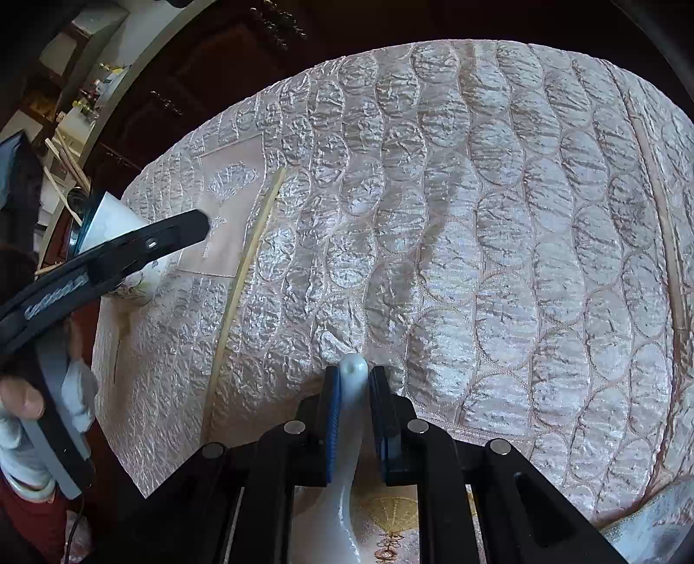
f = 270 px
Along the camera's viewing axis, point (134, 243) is 3.6 inches out.
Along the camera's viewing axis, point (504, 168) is 4.4 inches out.
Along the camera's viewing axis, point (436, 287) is 4.7 inches out.
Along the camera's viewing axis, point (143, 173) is 11.2 inches out.
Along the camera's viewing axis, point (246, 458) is 2.7 inches out.
